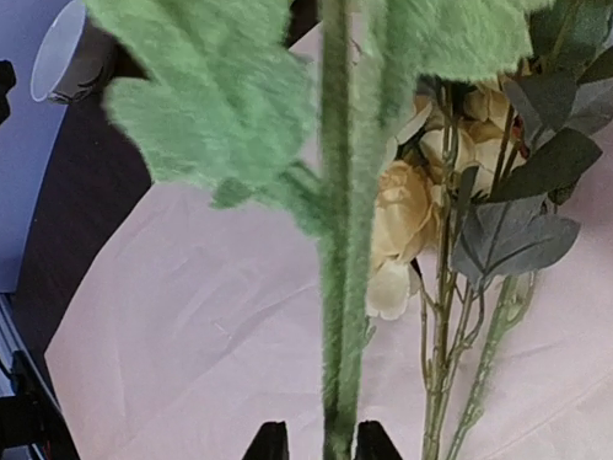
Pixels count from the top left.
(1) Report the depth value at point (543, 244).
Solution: 14.4 cm
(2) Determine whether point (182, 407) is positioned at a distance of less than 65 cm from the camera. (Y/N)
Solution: Y
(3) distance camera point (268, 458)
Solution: 7.6 cm
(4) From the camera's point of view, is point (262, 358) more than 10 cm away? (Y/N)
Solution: Y
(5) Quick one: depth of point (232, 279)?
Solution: 26.9 cm
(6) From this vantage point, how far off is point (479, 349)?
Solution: 18.7 cm
